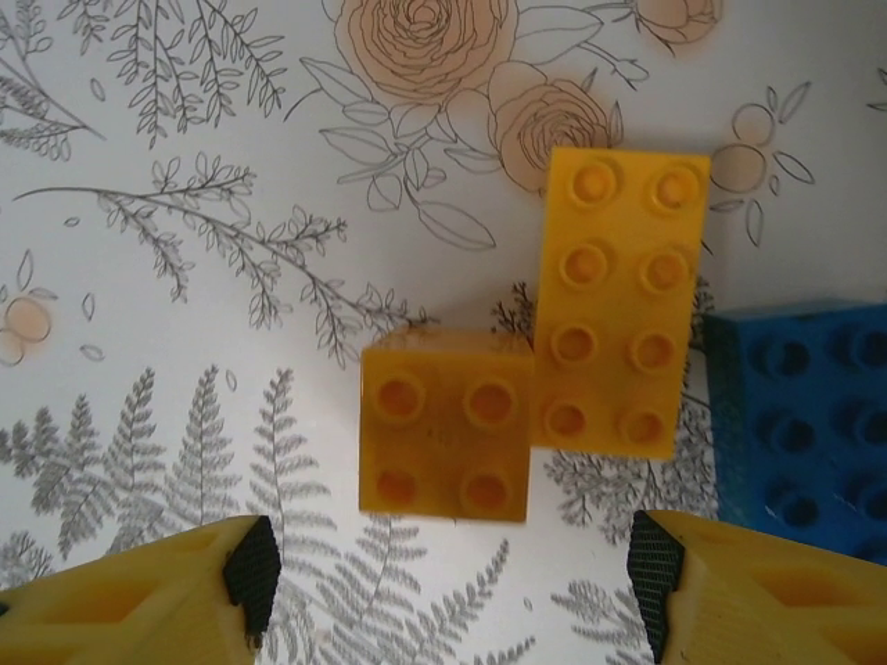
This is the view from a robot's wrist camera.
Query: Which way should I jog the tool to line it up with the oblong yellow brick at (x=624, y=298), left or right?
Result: right
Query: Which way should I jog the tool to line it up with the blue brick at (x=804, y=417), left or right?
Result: right
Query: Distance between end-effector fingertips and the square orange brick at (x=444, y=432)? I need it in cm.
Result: 2 centimetres
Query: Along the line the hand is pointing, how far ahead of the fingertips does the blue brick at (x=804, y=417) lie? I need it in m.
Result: 0.02 metres
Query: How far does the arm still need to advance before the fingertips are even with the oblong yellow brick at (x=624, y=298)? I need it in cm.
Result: 3 centimetres
